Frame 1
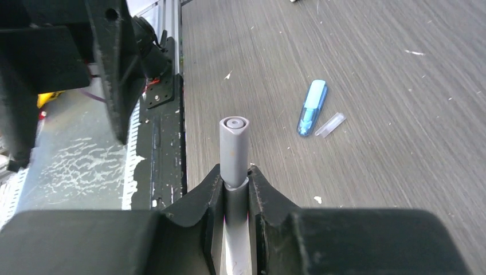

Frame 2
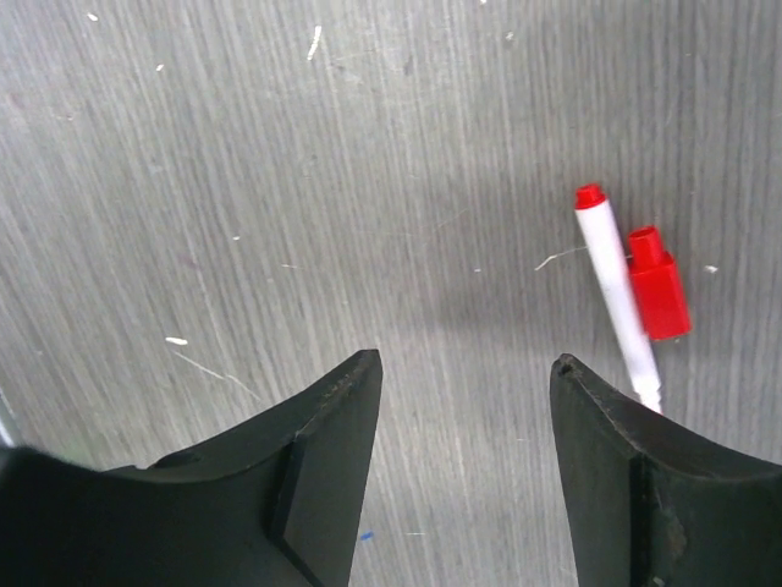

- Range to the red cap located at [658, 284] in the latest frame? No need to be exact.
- 6 inches.
